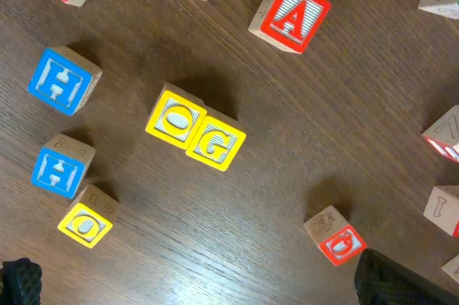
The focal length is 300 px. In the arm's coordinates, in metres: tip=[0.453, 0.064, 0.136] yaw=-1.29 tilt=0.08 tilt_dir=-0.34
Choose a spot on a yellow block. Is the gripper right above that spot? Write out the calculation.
Yellow block: at (177, 116)
Spot straight below the gripper: (180, 151)
Gap right in the picture: about -0.002 m
Gap up in the picture: about 0.025 m
Picture right, in the arm's axes = (cos(yaw), sin(yaw)) = (cos(-1.29), sin(-1.29)) = (0.277, -0.961)
Picture up, in the arm's axes = (-sin(yaw), cos(yaw)) = (0.961, 0.277)
Move = gap right * picture right + gap up * picture up = -0.002 * (0.277, -0.961) + 0.025 * (0.961, 0.277) = (0.023, 0.009) m
Goal = tip + move = (0.453, 0.064) + (0.023, 0.009) = (0.476, 0.073) m
Length of the move = sqrt(0.023^2 + 0.009^2) = 0.025 m
Lined up (within 0.02 m)? 0.025 >= 0.02, so no
